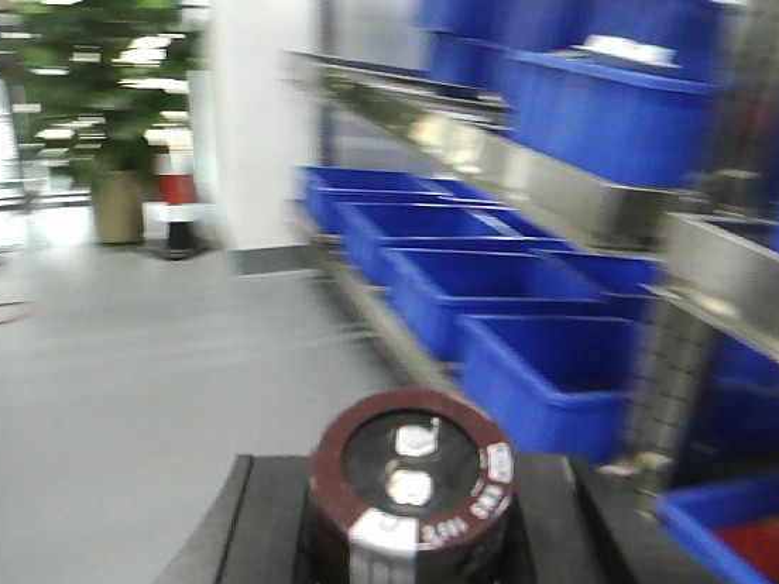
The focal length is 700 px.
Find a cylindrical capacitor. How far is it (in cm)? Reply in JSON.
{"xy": [412, 471], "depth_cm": 10.2}
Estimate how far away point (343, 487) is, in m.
0.098
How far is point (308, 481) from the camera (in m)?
0.103
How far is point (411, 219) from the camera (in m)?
2.125
